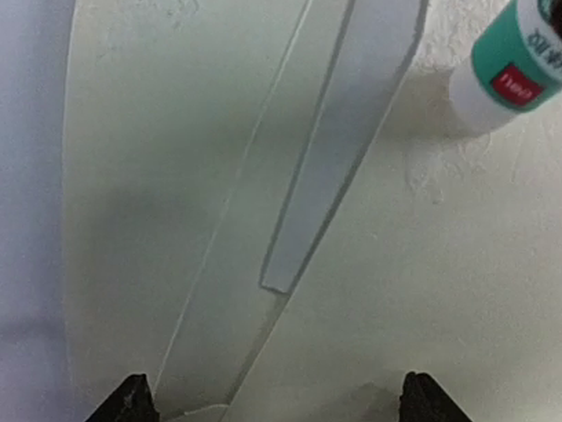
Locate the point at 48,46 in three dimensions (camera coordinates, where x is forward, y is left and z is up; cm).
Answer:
(10.3, 5.9, 4.0)

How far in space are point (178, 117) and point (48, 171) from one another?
1.35 inches

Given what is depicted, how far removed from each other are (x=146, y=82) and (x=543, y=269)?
0.104 m

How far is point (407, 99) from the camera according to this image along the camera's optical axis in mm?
102

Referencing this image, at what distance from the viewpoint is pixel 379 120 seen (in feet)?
0.333

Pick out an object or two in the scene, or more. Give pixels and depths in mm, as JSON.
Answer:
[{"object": "cream envelope", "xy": [515, 290], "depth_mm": 100}]

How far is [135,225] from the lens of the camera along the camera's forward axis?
10.1 centimetres

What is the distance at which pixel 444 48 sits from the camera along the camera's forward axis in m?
0.102

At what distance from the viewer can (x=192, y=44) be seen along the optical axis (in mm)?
102

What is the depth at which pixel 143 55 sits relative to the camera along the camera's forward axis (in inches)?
4.03

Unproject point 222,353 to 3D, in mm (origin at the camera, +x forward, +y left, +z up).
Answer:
(100, 13, -31)

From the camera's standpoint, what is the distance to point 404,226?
0.101 m

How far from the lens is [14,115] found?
0.337 feet

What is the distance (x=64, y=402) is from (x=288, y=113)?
0.087m

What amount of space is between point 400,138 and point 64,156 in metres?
0.078
